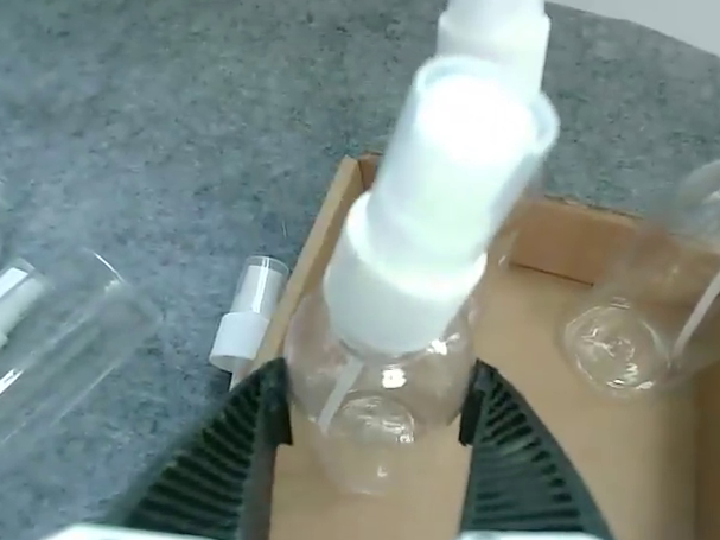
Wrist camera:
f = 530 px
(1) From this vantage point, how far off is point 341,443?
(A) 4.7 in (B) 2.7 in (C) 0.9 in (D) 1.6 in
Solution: (A)
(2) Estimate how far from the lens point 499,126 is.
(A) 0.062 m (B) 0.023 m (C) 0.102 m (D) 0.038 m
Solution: (A)
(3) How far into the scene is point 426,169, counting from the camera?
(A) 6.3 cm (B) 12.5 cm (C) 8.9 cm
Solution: (A)
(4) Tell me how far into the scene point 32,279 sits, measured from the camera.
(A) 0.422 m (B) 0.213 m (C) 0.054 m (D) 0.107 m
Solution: (B)
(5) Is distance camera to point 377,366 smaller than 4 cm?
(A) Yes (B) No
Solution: (B)
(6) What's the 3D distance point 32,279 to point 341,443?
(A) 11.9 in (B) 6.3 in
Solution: (B)
